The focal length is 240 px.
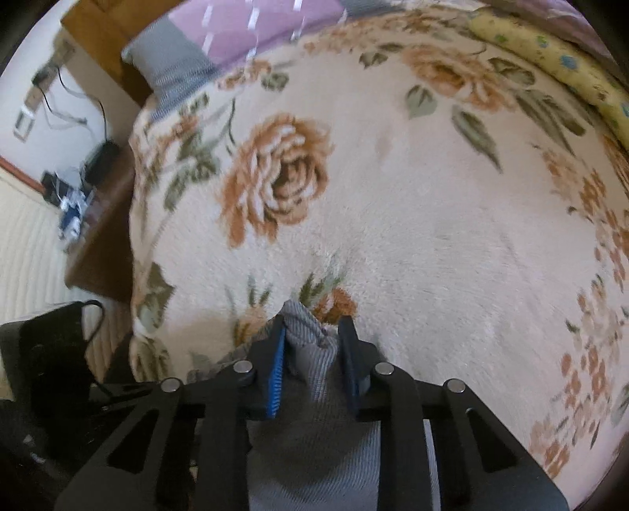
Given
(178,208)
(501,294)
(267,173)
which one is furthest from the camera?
(178,208)

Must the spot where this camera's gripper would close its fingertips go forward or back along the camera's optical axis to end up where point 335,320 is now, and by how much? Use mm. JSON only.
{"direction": "forward", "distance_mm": 24}

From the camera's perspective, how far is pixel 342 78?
24.8 cm

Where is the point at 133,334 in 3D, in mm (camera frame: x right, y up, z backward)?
(-220, -93, -226)

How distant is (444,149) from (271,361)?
0.673ft

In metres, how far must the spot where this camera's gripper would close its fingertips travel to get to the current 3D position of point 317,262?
0.054

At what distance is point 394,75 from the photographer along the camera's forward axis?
22.4 centimetres

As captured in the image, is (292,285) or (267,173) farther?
(267,173)

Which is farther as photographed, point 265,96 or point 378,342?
point 265,96

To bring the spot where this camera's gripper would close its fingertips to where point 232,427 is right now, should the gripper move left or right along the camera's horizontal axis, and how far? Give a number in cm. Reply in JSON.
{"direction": "left", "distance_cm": 2.3}

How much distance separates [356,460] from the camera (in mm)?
78

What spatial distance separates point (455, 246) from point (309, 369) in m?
0.123

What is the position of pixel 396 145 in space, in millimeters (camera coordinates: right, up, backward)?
(74, 100, -186)

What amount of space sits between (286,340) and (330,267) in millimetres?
66

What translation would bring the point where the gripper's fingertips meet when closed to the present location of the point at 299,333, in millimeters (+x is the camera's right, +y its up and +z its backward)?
(-8, -1, 11)

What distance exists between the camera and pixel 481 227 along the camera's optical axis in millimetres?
143

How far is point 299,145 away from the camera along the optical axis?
218 millimetres

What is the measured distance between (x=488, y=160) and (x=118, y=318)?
1334 millimetres

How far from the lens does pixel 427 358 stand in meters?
0.129

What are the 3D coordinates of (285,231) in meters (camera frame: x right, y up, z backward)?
(-0.021, 0.022, -0.186)

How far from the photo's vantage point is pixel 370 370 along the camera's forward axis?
3.09 inches

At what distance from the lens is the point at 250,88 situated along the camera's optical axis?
30.1 centimetres

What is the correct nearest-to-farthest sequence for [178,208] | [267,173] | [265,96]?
[267,173] < [178,208] < [265,96]

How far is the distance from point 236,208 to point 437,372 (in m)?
0.205

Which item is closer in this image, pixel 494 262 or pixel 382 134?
pixel 494 262

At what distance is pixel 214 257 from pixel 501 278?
223mm

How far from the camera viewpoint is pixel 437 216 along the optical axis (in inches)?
6.15
